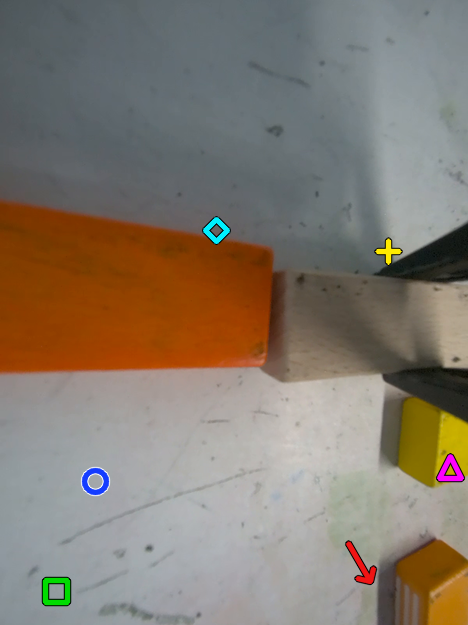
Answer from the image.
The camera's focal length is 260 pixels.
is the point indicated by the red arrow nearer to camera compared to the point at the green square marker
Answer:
No.
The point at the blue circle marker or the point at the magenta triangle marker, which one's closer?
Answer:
The point at the blue circle marker is the nearer one.
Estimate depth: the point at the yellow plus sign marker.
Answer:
I'd say 9.5 cm.
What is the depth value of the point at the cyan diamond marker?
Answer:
Roughly 7.0 cm from the viewpoint.
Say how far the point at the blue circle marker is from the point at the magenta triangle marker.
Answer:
Roughly 11.2 cm.
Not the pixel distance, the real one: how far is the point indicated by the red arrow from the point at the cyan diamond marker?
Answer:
Estimated: 14.6 cm.
